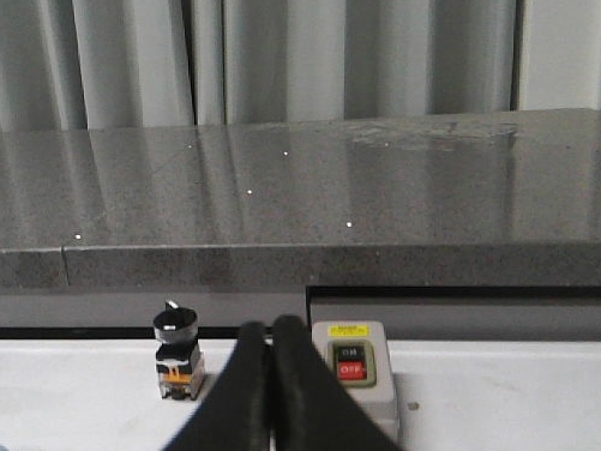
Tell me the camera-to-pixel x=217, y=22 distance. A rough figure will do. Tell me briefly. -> The camera is 1061 millimetres from pixel x=217, y=22.
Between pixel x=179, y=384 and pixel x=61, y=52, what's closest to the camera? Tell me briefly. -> Pixel x=179, y=384, it seems.
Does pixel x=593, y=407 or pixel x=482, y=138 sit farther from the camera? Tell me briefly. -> Pixel x=482, y=138 sits farther back.
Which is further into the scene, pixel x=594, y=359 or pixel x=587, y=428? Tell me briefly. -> Pixel x=594, y=359 is further.
